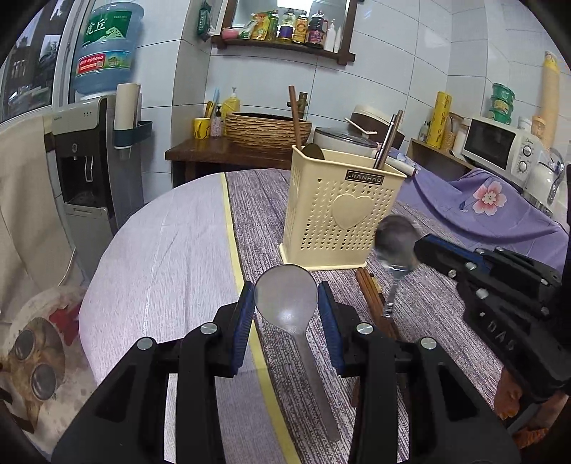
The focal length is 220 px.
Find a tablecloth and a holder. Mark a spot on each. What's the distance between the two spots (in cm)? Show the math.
Tablecloth: pixel (264, 214), depth ≈ 41.5 cm
Holder: pixel (339, 207), depth ≈ 25.2 cm
Gap across the image ≈ 10.3 cm
Depth gap = 41.5 - 25.2 = 16.3 cm
Total distance = sqrt(gap across the image^2 + depth gap^2) = sqrt(10.3^2 + 16.3^2) = 19.3 cm
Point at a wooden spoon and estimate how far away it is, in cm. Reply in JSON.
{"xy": [296, 118], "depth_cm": 25.3}
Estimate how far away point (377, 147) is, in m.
0.86
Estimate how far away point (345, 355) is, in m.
0.07
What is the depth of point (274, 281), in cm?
12.5
